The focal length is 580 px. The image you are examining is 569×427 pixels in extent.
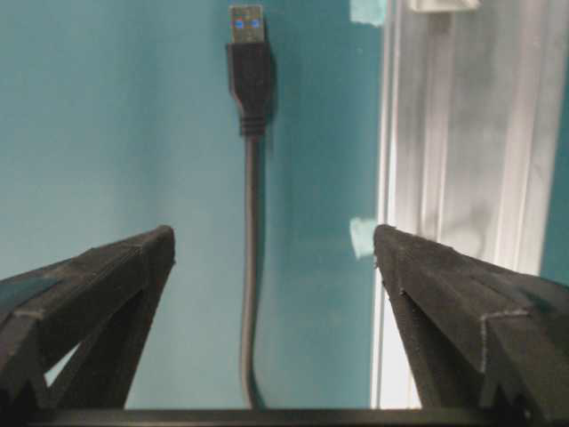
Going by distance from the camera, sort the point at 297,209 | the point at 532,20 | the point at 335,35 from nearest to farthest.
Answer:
the point at 532,20 < the point at 335,35 < the point at 297,209

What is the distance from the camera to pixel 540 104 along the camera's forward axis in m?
0.198

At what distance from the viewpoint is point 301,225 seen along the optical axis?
0.241 meters

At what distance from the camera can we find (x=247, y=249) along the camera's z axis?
245mm

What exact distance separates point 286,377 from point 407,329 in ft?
0.483

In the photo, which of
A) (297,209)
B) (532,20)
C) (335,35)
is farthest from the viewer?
(297,209)

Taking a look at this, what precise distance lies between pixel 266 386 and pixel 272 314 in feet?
0.126

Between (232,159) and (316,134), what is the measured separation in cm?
3.5

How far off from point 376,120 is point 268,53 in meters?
0.049

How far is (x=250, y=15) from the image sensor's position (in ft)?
0.681

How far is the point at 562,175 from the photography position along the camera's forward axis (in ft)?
0.766

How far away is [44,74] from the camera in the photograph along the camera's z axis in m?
0.219

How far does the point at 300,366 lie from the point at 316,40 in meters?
0.143

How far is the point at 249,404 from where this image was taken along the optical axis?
271 mm

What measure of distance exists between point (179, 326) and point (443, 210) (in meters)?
0.126

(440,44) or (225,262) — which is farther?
(225,262)

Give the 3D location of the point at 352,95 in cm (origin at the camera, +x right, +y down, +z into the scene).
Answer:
(2.7, -4.9, 22.2)

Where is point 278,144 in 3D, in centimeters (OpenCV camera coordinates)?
(-0.1, -3.1, 22.9)

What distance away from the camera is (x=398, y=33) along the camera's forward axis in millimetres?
192

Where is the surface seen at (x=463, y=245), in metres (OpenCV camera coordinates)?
(0.069, 0.009, 0.218)

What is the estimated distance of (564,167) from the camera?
23.2 cm

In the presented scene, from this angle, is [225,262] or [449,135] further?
[225,262]

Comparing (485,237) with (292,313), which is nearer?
(485,237)
